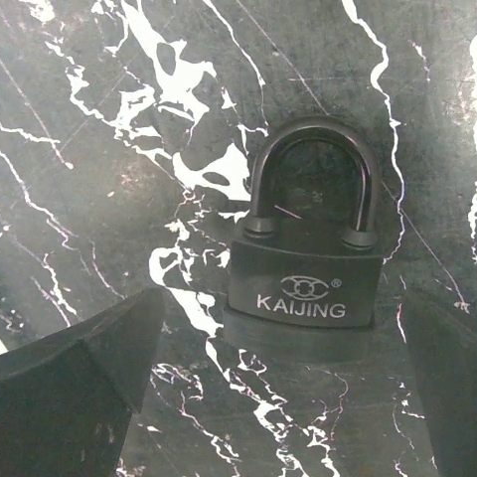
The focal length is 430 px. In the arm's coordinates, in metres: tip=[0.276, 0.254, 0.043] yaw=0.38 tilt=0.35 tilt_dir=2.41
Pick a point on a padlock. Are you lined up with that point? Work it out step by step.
Padlock: pixel (303, 283)
Spot straight below the gripper: (265, 292)
Error right in the image ≈ 0.013 m
Error up in the image ≈ 0.005 m
Image right, in the arm's axes = (cos(yaw), sin(yaw)) = (cos(0.38), sin(0.38)) = (0.929, 0.371)
Image up, in the arm's axes = (-sin(yaw), cos(yaw)) = (-0.371, 0.929)
Move = error right * image right + error up * image up = 0.013 * (0.929, 0.371) + 0.005 * (-0.371, 0.929) = (0.010, 0.009) m
New position = tip + move = (0.276, 0.254) + (0.010, 0.009) = (0.286, 0.263) m
Length of the move = sqrt(0.010^2 + 0.009^2) = 0.013 m
Lined up (within 0.02 m)? 0.013 < 0.02, so yes
